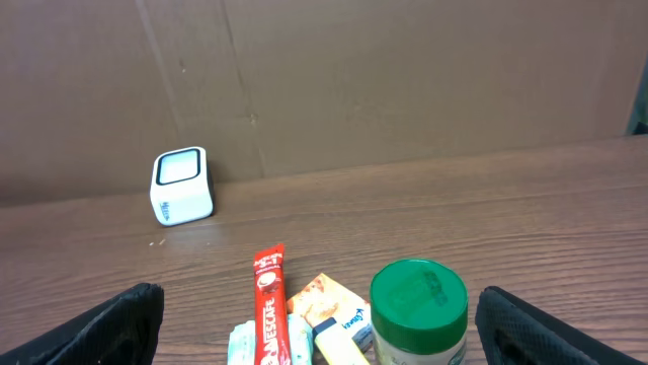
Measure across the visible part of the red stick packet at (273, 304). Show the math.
Actual size ≈ 2.6 cm
Opposite edges: (255, 304), (285, 304)
Size in pixels = 285 − 255 = 30 px
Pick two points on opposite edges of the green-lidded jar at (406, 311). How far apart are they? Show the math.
Actual size ≈ 5.8 cm
Opposite edges: (372, 311), (467, 311)
Size in pixels = 467 − 372 = 95 px
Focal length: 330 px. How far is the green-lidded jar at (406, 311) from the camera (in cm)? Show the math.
Distance from the camera = focal length × actual size ÷ size in pixels = 330 × 5.8 ÷ 95 = 20.1 cm
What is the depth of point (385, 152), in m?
0.610
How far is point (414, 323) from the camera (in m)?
0.199
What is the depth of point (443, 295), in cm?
21.3
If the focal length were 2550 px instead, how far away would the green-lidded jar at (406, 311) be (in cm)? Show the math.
Distance from the camera = focal length × actual size ÷ size in pixels = 2550 × 5.8 ÷ 95 = 155.7 cm
